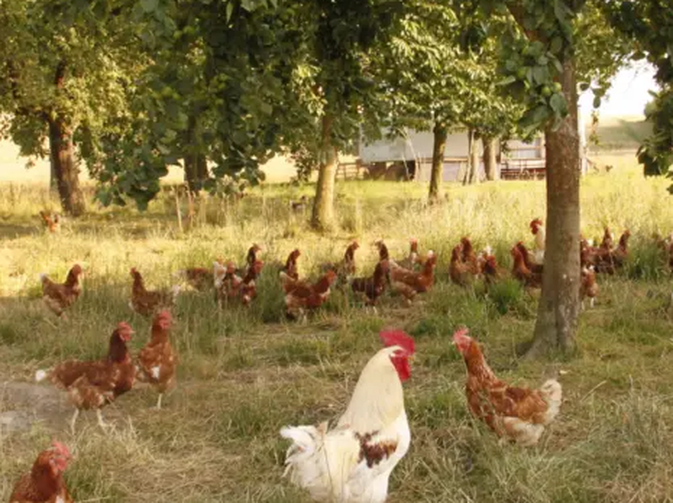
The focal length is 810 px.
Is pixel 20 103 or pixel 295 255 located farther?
pixel 20 103

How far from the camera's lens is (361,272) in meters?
10.2

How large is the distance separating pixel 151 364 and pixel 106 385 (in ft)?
1.24

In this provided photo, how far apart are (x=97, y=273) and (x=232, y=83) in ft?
21.7

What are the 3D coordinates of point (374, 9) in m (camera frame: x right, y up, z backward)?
(0.29, 1.87, -6.18)

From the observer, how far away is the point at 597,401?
539 centimetres

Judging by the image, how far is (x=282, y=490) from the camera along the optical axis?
4104 millimetres

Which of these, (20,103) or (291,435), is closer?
(291,435)

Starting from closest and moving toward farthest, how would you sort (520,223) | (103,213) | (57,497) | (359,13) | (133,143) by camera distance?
(57,497), (133,143), (359,13), (520,223), (103,213)

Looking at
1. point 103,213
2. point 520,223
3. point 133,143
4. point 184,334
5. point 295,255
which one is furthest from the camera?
point 103,213

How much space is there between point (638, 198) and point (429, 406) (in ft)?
34.9

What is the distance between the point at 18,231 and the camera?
16.5 metres

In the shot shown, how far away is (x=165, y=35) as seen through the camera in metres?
4.11

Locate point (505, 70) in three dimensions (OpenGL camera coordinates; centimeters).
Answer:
(91, 97, -425)

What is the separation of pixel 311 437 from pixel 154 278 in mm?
6827

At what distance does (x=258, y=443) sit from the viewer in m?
4.95

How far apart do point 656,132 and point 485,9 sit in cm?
178

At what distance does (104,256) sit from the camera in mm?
12319

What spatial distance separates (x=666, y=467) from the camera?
3939 mm

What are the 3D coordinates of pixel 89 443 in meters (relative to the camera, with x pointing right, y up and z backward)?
(-1.42, -1.11, -4.88)

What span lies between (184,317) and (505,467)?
4695 millimetres

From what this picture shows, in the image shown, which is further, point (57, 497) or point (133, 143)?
point (133, 143)

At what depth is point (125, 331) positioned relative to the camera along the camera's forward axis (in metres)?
5.57
